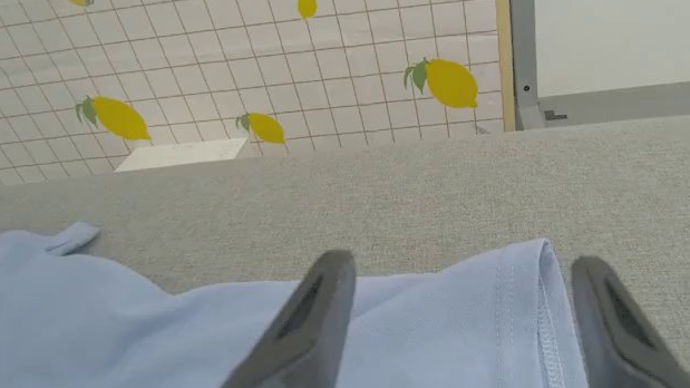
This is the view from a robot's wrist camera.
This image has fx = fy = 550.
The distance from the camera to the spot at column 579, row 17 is 98.3 centimeters.
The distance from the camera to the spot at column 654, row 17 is 95.5 centimeters.
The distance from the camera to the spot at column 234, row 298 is 29.9 centimeters.
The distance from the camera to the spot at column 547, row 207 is 32.0 centimeters.
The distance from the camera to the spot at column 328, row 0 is 88.0 centimeters.
